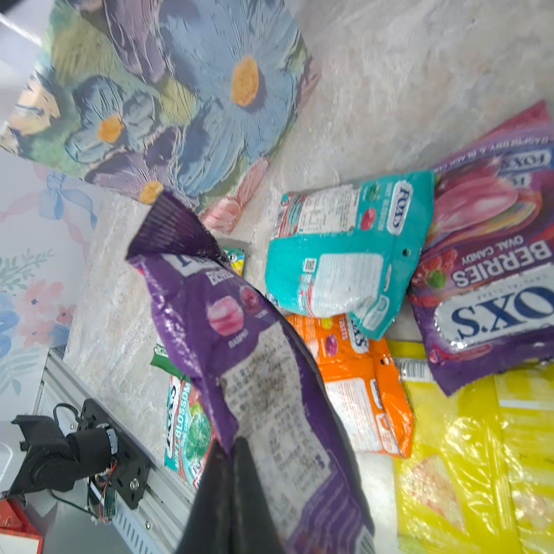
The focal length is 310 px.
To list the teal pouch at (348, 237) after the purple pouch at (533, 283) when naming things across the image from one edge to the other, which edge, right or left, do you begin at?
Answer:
right
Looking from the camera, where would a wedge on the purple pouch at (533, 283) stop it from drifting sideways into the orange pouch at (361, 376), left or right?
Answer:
left
